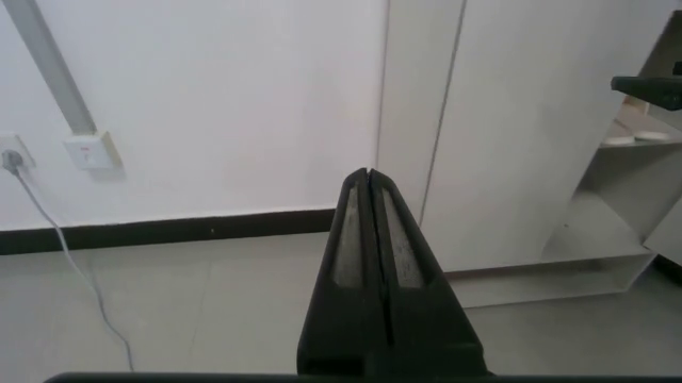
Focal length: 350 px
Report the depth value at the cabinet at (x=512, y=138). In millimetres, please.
394
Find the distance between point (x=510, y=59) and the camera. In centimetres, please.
33.5
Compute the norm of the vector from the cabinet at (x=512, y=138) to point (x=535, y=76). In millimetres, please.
72
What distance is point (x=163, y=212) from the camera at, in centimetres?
66.7
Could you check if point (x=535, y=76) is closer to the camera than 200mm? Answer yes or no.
No.
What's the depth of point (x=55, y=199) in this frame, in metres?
0.621
